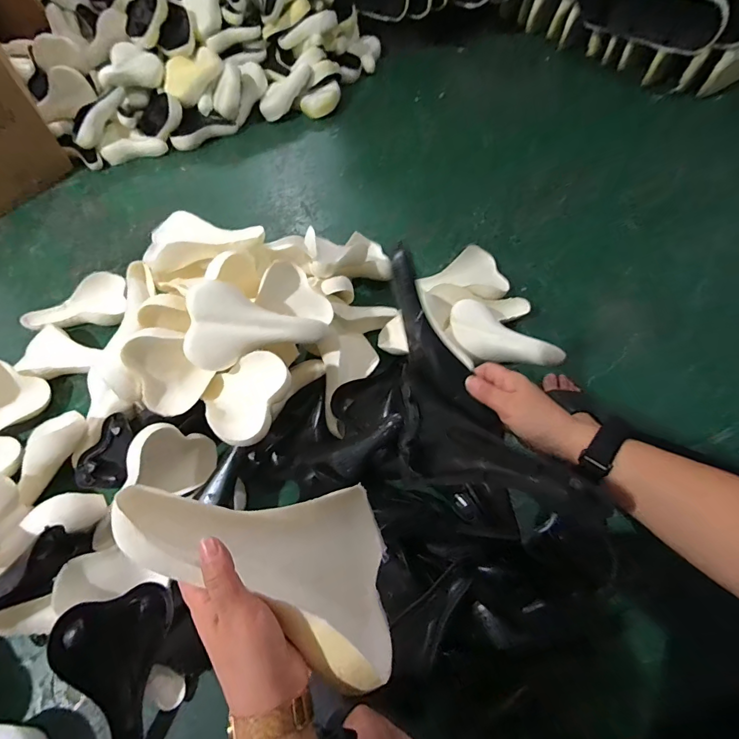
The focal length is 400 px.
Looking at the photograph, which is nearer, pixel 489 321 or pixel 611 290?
pixel 489 321

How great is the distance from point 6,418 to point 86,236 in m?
0.642

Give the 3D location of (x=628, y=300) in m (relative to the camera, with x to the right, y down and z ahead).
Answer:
(0.705, -0.192, 1.110)

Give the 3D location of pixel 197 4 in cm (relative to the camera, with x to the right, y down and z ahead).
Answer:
(-66.9, -141.7, 146.4)

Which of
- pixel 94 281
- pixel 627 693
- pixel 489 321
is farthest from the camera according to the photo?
pixel 94 281

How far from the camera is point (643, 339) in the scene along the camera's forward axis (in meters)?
1.076

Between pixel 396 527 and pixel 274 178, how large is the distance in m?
1.209

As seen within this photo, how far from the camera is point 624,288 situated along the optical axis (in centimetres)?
111.7

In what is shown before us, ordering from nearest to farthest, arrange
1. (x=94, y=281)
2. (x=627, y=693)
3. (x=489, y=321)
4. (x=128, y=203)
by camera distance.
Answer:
(x=627, y=693), (x=489, y=321), (x=94, y=281), (x=128, y=203)

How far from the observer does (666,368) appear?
1.053 meters

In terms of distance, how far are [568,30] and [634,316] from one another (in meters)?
1.481

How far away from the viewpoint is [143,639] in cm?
59.1

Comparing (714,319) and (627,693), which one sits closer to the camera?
(627,693)

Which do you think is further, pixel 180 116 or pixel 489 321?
pixel 180 116

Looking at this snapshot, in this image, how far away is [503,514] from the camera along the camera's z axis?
0.719 m

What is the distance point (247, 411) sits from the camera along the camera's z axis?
0.670 metres

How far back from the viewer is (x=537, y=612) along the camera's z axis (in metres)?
0.644

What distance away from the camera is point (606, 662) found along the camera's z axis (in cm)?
59.1

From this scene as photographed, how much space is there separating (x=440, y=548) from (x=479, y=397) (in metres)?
0.368

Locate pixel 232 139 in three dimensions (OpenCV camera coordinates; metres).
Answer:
(-0.543, -0.908, 1.509)

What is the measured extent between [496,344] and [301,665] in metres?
0.710

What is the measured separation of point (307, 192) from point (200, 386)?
33.50 inches

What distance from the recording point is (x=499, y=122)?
1.700 m
